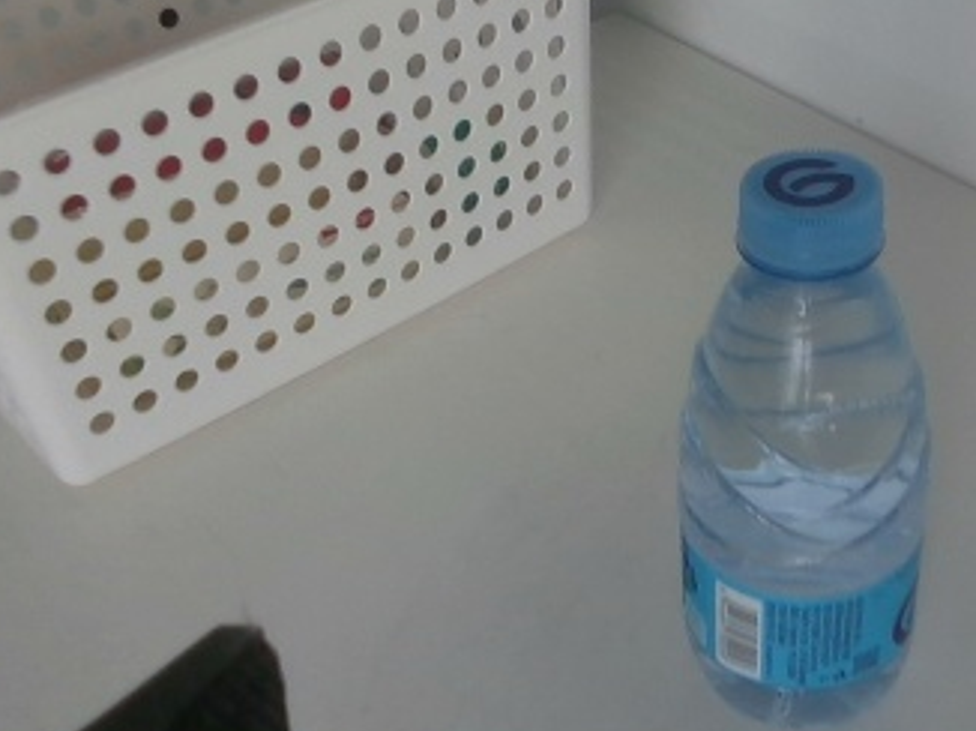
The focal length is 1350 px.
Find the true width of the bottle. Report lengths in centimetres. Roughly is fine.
6
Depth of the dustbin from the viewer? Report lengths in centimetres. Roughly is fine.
44
